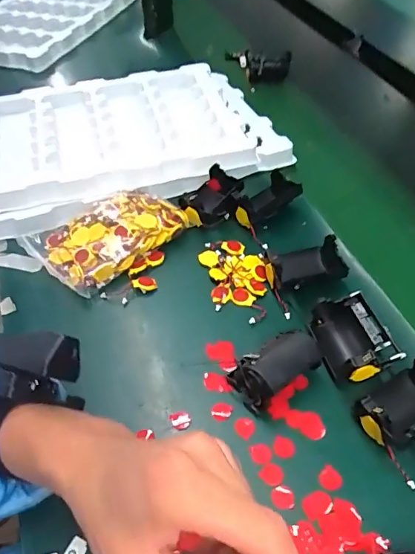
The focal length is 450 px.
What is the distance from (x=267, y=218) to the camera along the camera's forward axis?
499 mm

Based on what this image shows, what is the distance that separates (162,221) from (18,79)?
22.43 inches

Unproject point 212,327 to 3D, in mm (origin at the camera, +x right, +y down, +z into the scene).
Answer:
(5, 50, 424)

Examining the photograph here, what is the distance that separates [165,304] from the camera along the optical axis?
0.450 meters

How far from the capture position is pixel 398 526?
30.0cm

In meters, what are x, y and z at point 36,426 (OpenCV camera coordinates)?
(-0.103, 0.090, 0.259)

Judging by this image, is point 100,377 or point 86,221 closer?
point 100,377

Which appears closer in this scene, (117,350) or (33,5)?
(117,350)

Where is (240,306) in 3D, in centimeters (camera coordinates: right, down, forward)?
(3.1, 3.1, 44.0)

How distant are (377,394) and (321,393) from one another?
0.043 m

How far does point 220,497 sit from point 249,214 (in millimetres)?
365

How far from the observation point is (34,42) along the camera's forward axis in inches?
35.00

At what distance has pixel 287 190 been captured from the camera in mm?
507

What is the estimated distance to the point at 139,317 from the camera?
44.7 centimetres

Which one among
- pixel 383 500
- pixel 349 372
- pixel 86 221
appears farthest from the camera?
pixel 86 221

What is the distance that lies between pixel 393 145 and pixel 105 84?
2.046 ft

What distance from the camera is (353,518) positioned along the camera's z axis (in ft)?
0.997

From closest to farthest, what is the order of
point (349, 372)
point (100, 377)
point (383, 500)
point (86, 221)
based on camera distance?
1. point (383, 500)
2. point (349, 372)
3. point (100, 377)
4. point (86, 221)

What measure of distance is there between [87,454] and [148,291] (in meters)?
0.246

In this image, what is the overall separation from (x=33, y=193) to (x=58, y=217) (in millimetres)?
38

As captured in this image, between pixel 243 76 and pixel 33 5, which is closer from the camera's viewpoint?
pixel 243 76

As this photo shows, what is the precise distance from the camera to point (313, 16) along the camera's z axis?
1053mm

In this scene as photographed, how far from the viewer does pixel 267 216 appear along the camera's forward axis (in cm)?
50.0
